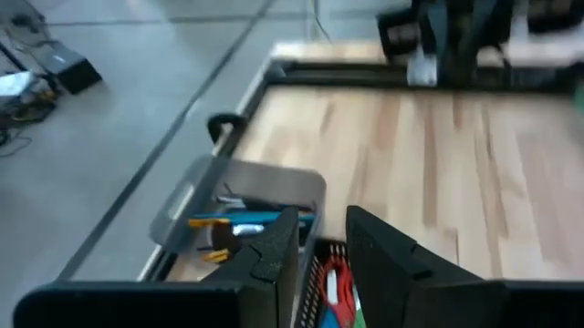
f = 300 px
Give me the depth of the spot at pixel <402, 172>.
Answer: 0.45m
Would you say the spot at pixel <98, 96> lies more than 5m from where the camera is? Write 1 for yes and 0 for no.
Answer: 0
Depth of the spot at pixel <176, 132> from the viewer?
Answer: 2.13m
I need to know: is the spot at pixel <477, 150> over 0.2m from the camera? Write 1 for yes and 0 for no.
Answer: 1
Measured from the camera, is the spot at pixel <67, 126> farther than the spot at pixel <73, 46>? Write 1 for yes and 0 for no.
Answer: 0
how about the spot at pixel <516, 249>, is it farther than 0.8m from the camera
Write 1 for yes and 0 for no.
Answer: 0
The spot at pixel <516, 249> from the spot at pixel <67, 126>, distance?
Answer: 3.00m
